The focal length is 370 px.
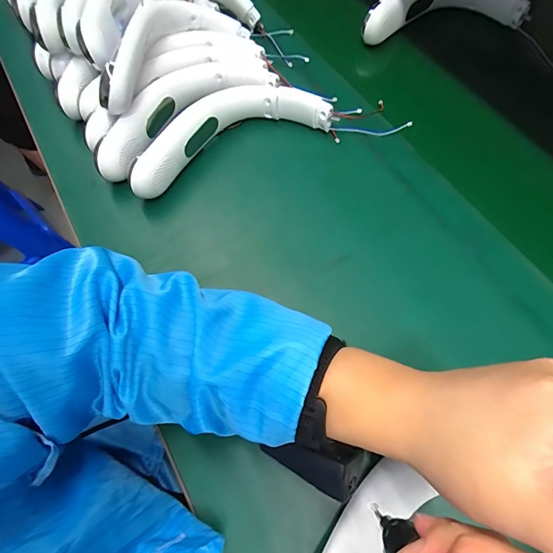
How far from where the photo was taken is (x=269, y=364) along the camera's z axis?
0.727 ft

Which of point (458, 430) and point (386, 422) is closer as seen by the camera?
point (458, 430)

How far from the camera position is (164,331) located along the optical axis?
0.244 meters

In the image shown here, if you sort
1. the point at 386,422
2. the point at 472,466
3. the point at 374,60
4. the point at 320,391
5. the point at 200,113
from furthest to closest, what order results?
the point at 374,60
the point at 200,113
the point at 320,391
the point at 386,422
the point at 472,466

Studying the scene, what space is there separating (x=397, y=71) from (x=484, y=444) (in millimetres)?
619

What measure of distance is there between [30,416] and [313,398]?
166 mm

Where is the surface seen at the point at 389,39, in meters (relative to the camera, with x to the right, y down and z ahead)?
(0.172, -0.359, 0.544)

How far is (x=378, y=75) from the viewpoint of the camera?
58.5cm

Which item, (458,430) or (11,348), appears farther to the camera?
(11,348)

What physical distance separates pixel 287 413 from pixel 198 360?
6.3 cm

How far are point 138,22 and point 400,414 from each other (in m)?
0.475

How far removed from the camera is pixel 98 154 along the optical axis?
398 millimetres

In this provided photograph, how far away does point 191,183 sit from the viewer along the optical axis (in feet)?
1.430

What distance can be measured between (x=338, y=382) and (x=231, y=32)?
47.9 centimetres

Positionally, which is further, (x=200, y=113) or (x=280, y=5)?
(x=280, y=5)

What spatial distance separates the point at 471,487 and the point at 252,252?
0.290 metres

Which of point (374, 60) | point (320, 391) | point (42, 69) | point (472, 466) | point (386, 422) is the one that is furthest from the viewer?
point (374, 60)

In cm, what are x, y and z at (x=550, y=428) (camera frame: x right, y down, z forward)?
(11.0, 6.1, 14.4)

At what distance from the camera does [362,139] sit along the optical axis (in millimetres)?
442

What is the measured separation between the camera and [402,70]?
0.603 metres

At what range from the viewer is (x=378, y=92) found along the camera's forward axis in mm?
611

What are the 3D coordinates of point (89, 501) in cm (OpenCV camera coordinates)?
(-11.8, 14.2, 23.7)

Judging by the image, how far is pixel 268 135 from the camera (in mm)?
457
